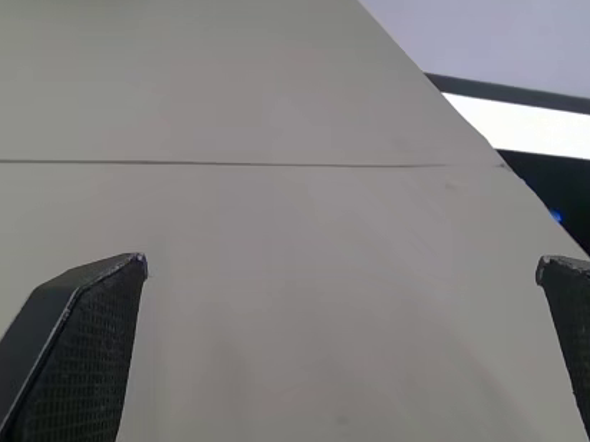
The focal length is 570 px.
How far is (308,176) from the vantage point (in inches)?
10.57

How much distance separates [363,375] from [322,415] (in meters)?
0.022

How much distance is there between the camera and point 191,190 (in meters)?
0.239

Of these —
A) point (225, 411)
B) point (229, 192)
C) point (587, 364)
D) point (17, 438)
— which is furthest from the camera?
point (229, 192)

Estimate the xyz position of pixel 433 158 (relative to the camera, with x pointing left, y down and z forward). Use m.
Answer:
(-0.077, -0.035, 0.325)

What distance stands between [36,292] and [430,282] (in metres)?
0.179

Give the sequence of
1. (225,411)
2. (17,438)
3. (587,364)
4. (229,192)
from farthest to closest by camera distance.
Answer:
(229,192)
(225,411)
(587,364)
(17,438)

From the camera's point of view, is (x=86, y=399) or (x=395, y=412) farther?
(x=395, y=412)

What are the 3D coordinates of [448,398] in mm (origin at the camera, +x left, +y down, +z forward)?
(-48, 55, 177)

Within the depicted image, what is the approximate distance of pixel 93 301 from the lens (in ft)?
0.250

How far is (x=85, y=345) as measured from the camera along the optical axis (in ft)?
0.238

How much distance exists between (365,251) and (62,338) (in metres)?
0.179

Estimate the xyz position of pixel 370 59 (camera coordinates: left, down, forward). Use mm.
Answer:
(-55, -119, 424)

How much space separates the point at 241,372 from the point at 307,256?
5.9 cm

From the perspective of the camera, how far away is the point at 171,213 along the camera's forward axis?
0.223 m

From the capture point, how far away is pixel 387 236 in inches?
9.88

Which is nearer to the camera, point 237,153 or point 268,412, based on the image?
point 268,412

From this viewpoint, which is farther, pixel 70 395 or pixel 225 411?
pixel 225 411

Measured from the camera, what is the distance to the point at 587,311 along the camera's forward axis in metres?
0.090

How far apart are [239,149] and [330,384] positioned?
133 mm

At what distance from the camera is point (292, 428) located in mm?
159

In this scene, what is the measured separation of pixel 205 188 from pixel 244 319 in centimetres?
6.9

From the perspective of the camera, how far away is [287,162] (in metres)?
0.275
